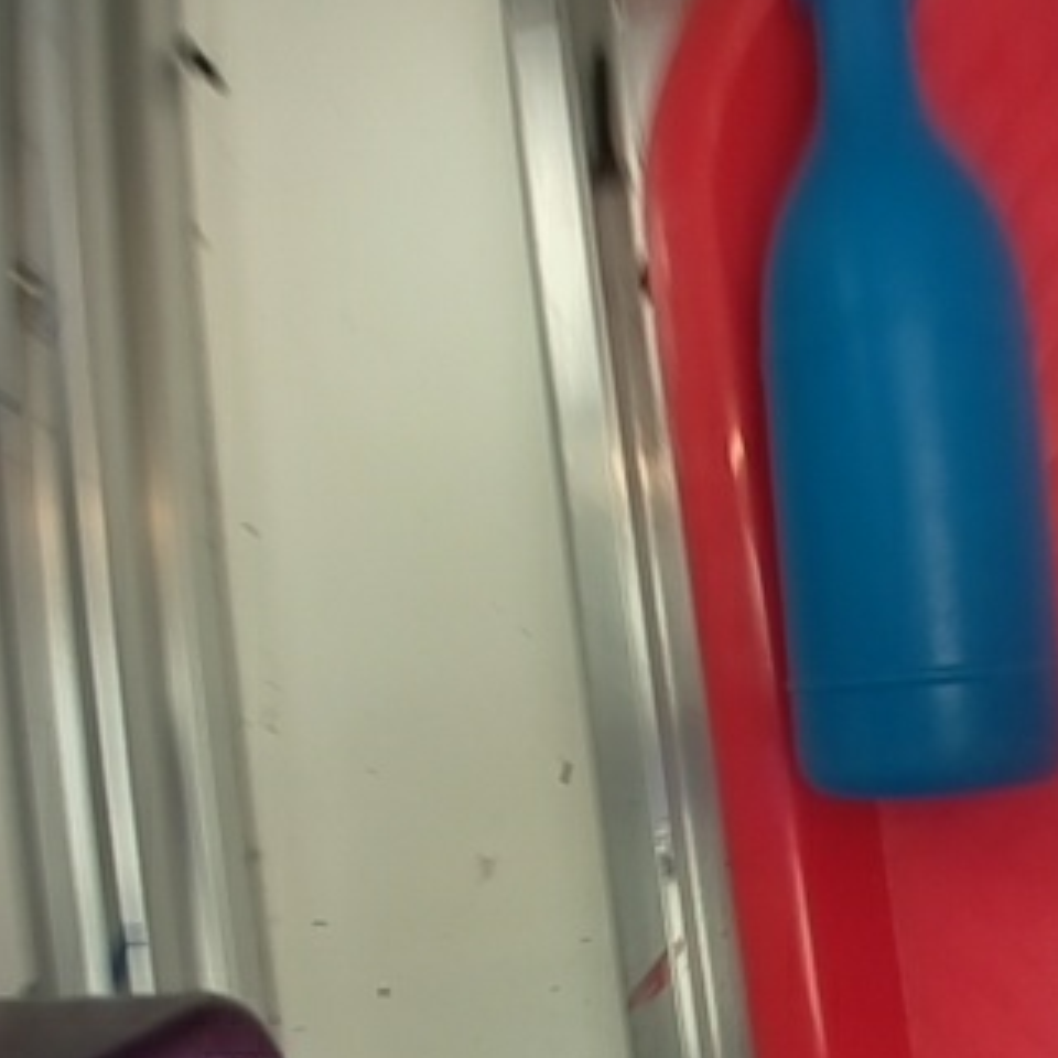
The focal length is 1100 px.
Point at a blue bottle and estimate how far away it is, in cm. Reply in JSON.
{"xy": [900, 365], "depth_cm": 13.3}
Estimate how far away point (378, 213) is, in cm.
18.2
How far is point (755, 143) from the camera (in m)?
0.150
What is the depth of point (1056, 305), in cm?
14.8
